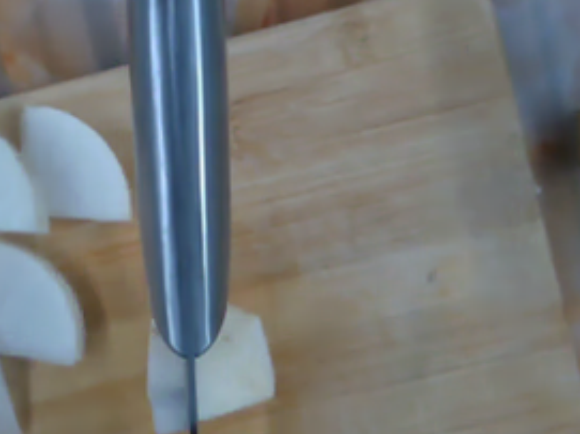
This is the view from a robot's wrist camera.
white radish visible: true
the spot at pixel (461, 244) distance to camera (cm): 31.4
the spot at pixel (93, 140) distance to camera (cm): 30.1
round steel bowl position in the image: round steel bowl not visible
